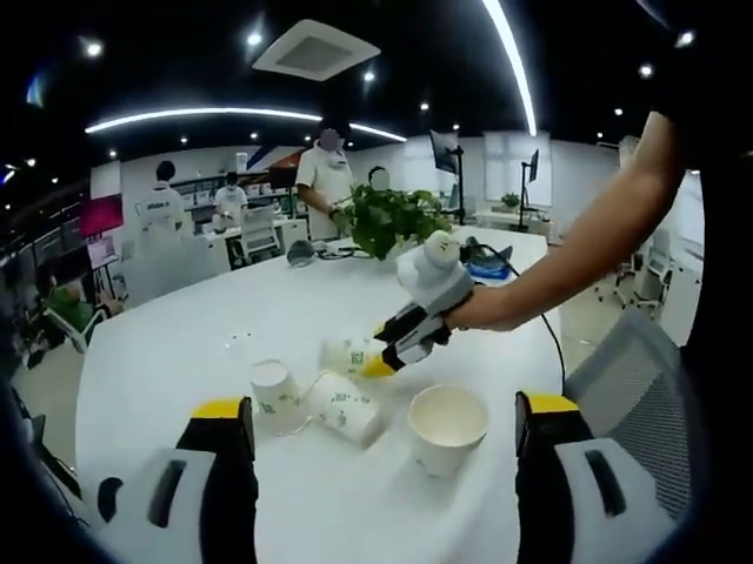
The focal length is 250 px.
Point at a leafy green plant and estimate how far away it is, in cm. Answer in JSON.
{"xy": [388, 214], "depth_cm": 77.5}
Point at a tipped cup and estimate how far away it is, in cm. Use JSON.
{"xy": [345, 407], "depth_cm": 25.1}
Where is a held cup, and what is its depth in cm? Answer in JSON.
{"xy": [350, 356], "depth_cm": 32.1}
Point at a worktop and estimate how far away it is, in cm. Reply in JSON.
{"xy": [177, 342], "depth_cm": 44.2}
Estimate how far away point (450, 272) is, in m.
0.248
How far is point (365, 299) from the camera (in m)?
0.676
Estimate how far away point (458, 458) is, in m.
0.167
